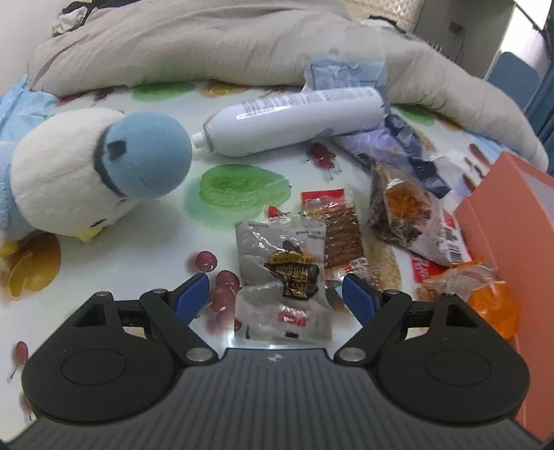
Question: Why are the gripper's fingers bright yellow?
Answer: They are not yellow; they are black.

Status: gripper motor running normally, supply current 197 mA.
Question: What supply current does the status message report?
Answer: The status message reports a supply current of 197 mA.

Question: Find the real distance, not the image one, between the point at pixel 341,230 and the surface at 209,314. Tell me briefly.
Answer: 13.5 cm

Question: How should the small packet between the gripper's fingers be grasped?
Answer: It should be grasped gently by its sides so that the wrapper is neither torn nor its contents crushed.

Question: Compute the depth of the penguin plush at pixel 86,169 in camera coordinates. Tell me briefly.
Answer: Depth: 13.1 cm.

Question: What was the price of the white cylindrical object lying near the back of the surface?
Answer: The photo cannot show its price.

